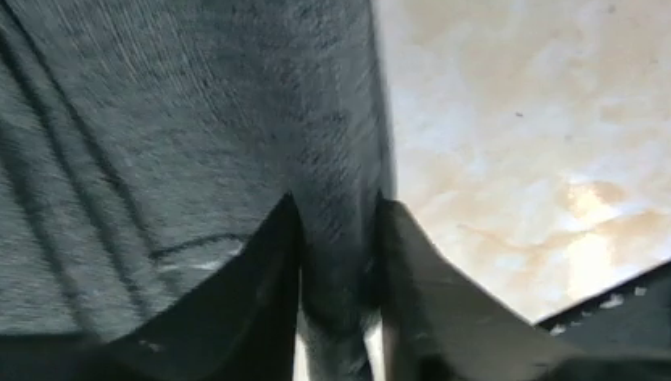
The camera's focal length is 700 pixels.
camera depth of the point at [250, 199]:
17.4 centimeters
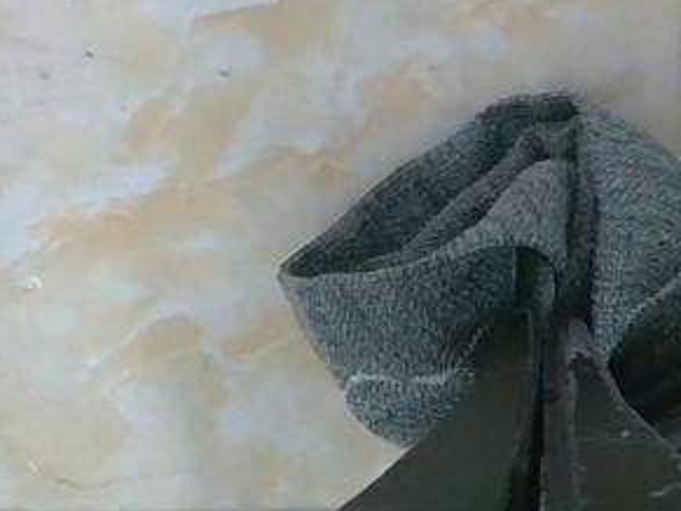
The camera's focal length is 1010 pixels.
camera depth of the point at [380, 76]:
19.0 centimeters
